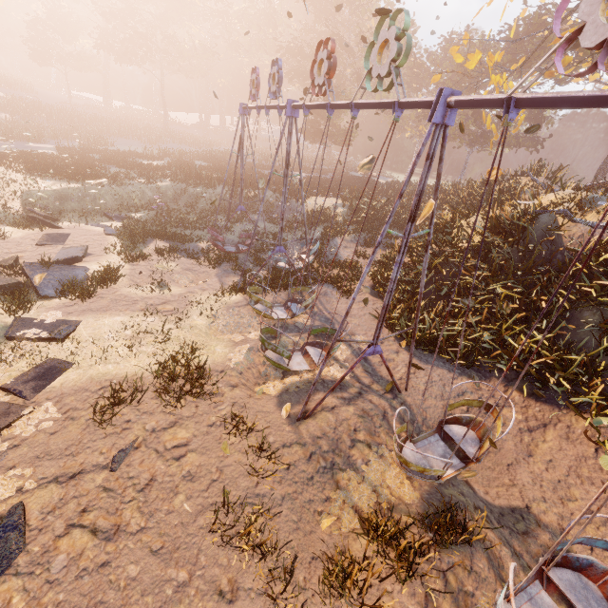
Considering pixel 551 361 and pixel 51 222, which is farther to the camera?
pixel 51 222

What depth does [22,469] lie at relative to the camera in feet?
16.7

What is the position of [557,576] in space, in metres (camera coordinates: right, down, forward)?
(3.76, 4.05, 4.52)

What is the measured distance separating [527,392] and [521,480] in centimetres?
255

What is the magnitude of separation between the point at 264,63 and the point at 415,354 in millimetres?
77243

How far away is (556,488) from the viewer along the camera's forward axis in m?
6.43

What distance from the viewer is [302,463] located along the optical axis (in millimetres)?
6004

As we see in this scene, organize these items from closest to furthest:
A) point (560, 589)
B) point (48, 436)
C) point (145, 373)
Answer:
point (560, 589), point (48, 436), point (145, 373)

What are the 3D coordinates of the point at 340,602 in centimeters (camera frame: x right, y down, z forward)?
(51, 418, 425)

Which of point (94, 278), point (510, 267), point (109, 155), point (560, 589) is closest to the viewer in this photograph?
point (560, 589)

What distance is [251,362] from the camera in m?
8.40

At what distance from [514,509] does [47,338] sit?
11.3 metres

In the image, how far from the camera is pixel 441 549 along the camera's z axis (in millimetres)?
4906

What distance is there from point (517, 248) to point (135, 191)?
2089 cm

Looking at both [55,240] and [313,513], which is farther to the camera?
[55,240]

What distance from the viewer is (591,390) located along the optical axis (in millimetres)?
7000

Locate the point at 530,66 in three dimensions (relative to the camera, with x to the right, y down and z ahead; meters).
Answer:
(21.98, -23.08, 29.48)

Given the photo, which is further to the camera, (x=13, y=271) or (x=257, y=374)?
(x=13, y=271)

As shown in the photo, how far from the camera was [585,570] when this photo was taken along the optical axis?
452 cm

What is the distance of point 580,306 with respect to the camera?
840 cm

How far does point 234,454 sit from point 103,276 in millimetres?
8192

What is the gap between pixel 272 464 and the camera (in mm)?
5742

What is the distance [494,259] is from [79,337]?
12931 millimetres
